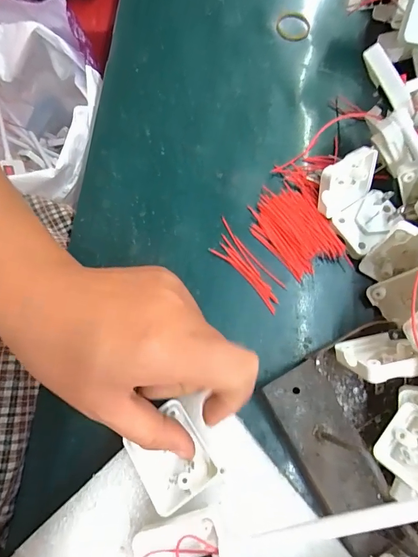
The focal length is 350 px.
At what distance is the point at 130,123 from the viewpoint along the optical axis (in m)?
0.297

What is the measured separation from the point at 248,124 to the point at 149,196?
0.105 metres

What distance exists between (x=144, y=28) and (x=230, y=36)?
0.258 feet

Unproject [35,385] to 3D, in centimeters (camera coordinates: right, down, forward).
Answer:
(-13.0, 8.0, 26.5)

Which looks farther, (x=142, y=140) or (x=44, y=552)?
(x=142, y=140)

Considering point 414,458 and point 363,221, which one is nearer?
point 414,458

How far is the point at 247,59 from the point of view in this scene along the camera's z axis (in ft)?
1.014

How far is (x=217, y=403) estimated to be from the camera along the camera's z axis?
0.174 m

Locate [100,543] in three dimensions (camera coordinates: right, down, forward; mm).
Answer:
(-59, 144, 192)

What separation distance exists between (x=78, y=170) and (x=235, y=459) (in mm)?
376

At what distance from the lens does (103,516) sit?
195mm

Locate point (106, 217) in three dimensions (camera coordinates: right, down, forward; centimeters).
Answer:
(-7.8, -4.6, 27.0)

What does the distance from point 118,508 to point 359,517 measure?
4.94 inches

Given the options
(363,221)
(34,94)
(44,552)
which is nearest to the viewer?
(44,552)

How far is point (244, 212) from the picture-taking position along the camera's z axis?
27.8cm

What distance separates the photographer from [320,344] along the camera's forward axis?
0.253 meters

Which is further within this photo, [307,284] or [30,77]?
[30,77]

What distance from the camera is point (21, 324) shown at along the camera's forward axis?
6.60 inches

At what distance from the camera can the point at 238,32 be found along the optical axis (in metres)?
0.321

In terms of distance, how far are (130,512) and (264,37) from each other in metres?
0.380

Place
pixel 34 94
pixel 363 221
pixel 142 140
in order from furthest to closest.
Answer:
1. pixel 34 94
2. pixel 142 140
3. pixel 363 221

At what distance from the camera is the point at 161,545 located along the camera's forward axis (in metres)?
0.183

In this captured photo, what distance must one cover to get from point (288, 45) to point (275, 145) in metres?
0.107
